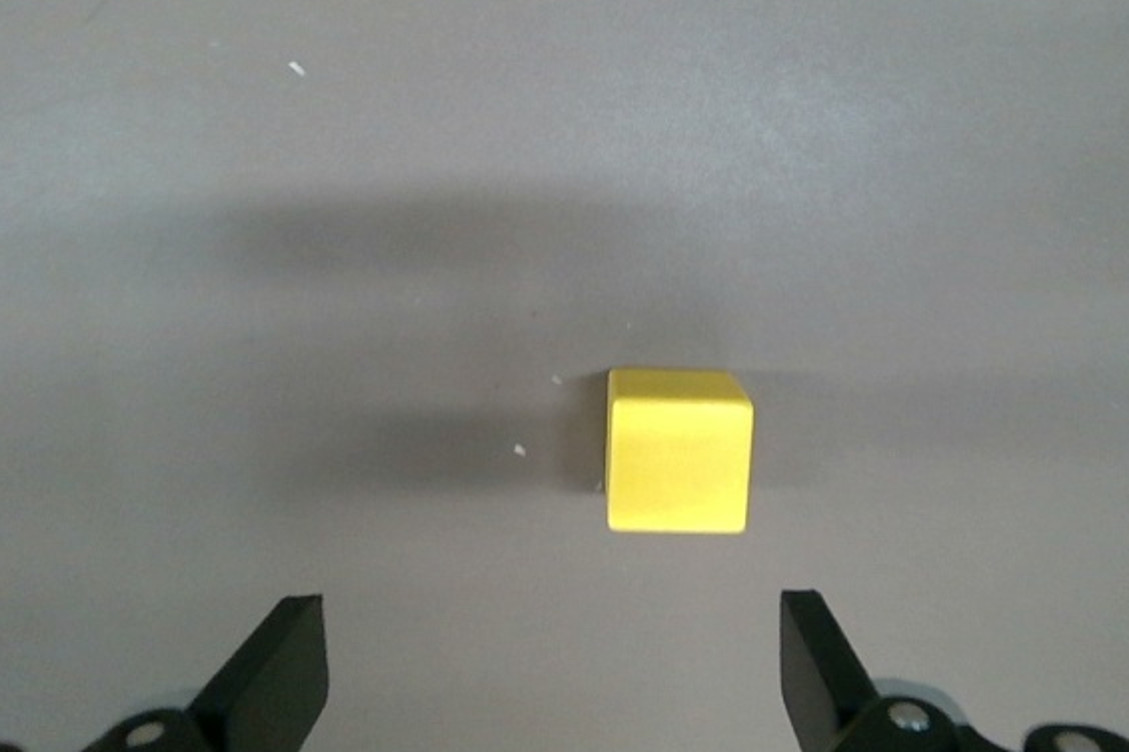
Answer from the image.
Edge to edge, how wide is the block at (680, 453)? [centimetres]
5.2 cm wide.

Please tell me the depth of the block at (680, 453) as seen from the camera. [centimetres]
About 27.0 cm.

